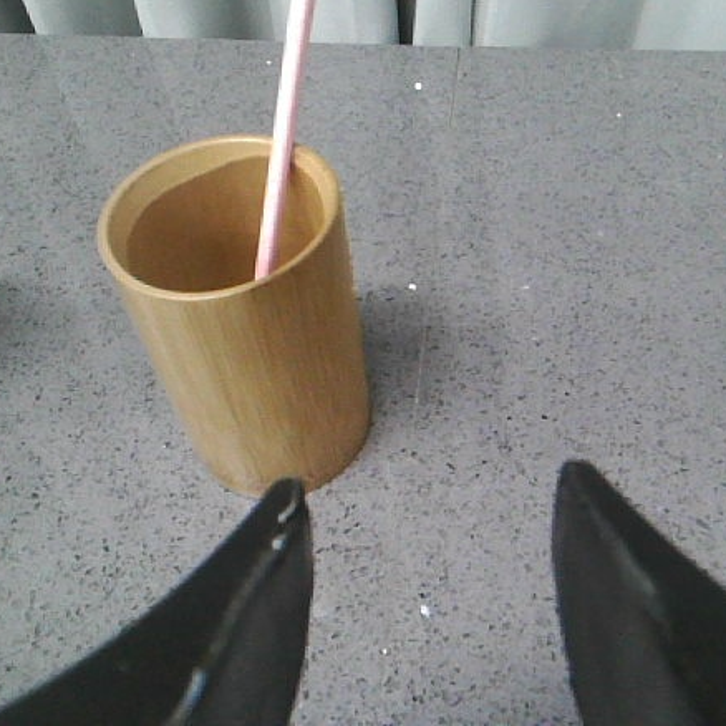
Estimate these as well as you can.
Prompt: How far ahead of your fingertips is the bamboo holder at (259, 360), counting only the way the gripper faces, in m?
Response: ~0.148 metres

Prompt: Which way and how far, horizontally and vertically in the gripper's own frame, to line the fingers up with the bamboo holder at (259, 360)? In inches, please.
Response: 2.3 inches left, then 1.6 inches down

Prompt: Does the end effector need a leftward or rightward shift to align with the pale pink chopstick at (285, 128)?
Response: left

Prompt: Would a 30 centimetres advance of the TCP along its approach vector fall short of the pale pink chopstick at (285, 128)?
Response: no

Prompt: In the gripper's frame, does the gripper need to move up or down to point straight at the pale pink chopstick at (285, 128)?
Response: up

